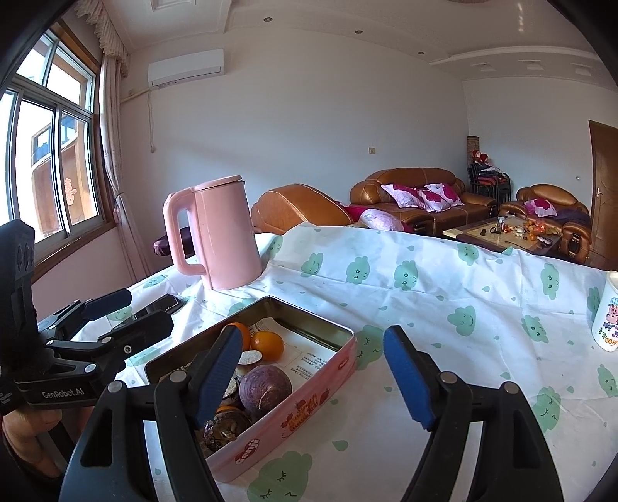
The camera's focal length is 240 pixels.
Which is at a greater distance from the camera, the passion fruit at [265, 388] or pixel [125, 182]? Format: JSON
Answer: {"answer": "pixel [125, 182]"}
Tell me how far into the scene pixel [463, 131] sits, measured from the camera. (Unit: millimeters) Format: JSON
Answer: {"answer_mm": 3236}
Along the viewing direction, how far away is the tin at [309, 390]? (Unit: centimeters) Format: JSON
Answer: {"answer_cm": 18.2}
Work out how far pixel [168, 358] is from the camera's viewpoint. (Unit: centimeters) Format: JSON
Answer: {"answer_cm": 22.6}
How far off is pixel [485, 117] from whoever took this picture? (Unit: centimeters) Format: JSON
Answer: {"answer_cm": 283.3}
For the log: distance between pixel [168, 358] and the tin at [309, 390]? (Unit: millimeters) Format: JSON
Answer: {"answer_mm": 171}
